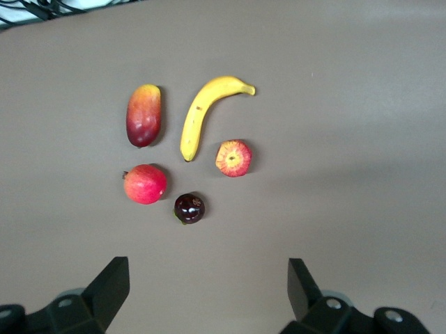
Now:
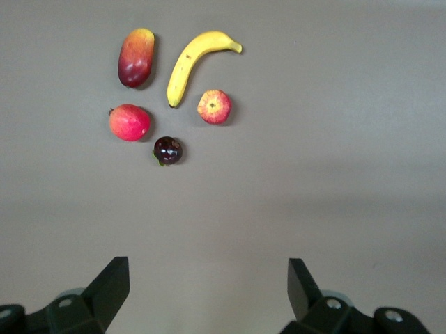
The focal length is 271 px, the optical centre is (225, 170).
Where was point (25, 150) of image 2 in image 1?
[42, 221]
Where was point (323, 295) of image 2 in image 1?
on the gripper
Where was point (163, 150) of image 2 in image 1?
[184, 210]
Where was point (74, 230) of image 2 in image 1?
hidden
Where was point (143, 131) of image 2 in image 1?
[161, 192]
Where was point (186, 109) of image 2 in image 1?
[203, 160]
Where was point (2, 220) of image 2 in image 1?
[28, 293]
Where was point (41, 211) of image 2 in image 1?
[66, 281]
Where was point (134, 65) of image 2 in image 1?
[143, 125]
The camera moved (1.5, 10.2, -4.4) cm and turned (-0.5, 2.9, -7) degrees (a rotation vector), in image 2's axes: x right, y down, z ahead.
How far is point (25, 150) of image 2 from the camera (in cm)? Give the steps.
In image 1: (42, 221)
Lens distortion: small
Without the rotation = (42, 221) rotated by (0.5, -2.9, 7) degrees = (17, 196)
Shift in y = 196 - 150 = 46 px
Pixels from centre = 196 - 170 = 26 px
Depth = (focal length × move down - pixels from centre × move ahead) / shift = (271 × 10.2 - 26 × (-4.4)) / 46 = (2764.2 - (-114.4)) / 46 = 2878.6 / 46 = 62.6 cm
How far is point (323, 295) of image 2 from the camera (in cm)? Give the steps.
In image 1: it moves with the camera, so can't triangulate
Depth by eye ≈ 11.6 cm
